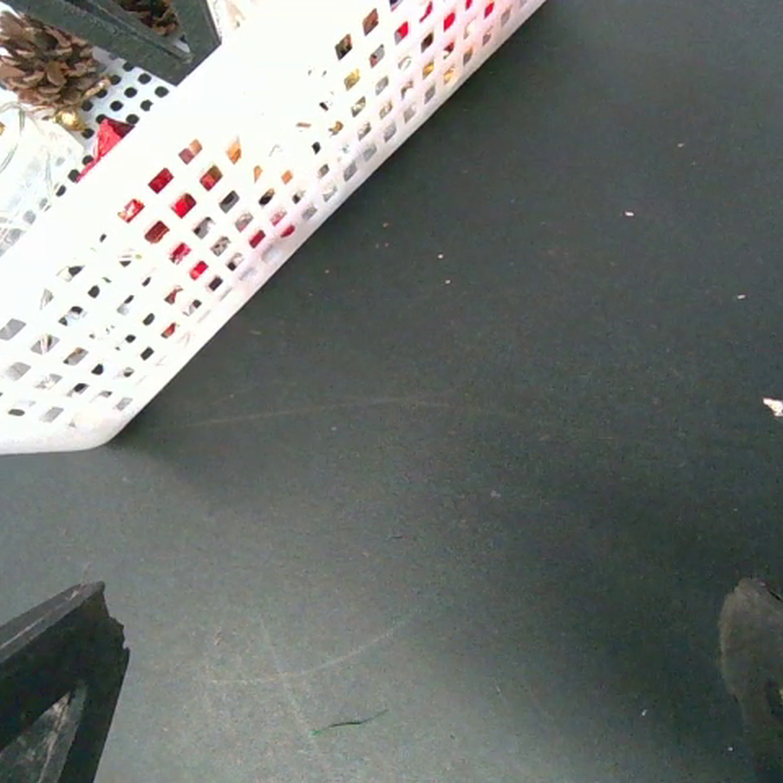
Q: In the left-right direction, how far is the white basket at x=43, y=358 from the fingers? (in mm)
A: 102 millimeters left
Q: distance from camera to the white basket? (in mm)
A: 172 millimeters
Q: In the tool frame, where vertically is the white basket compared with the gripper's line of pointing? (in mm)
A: 5 millimeters up
